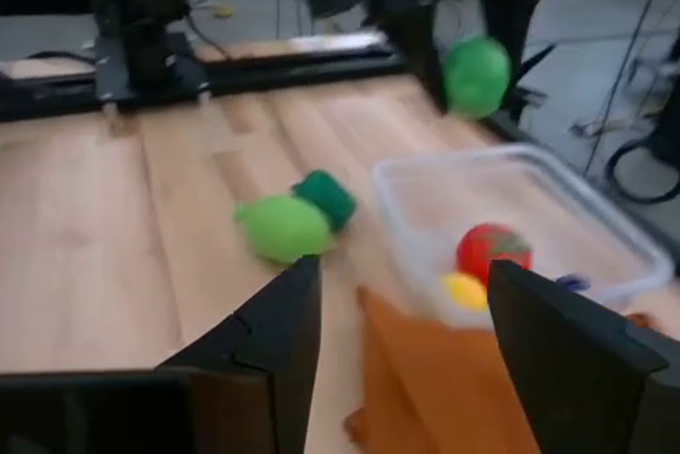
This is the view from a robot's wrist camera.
Fingertips to the green ball at pixel (284, 224): how far? (Unit: cm) Answer: 25.7 cm
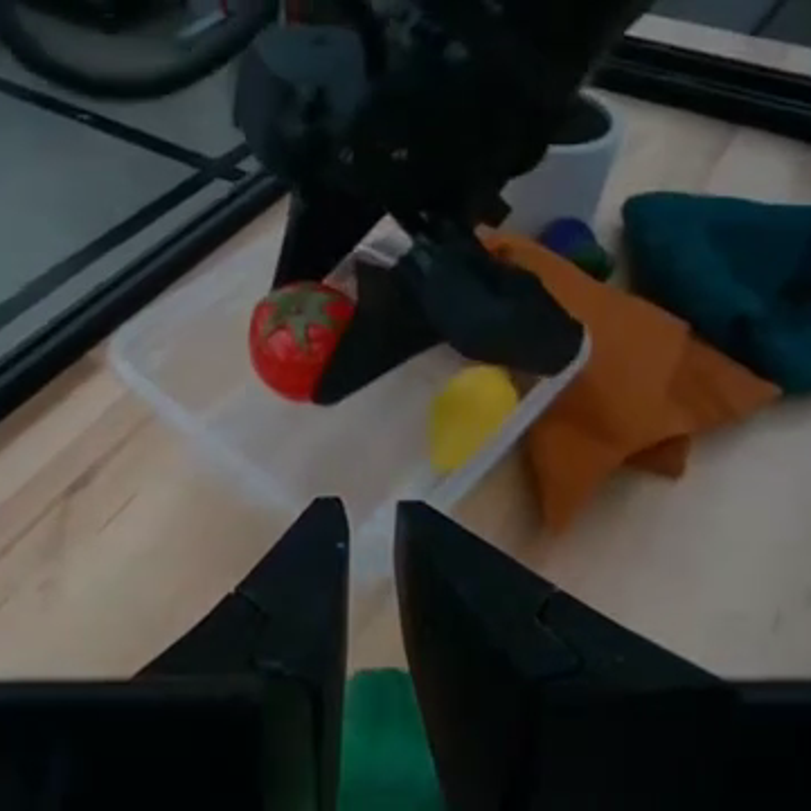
Fingertips to the red toy tomato: how far? (Unit: cm) Answer: 21.4 cm
